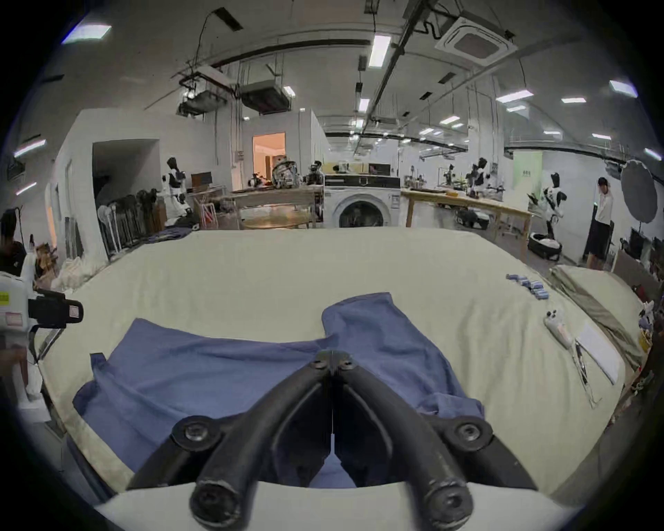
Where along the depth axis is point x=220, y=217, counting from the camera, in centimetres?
433.3 centimetres
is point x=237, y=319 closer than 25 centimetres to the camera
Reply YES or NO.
NO
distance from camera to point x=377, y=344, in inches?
12.7 inches
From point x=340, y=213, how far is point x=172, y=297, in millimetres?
1260 millimetres
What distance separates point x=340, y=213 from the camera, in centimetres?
147.1 centimetres
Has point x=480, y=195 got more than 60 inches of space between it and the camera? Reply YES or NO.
YES
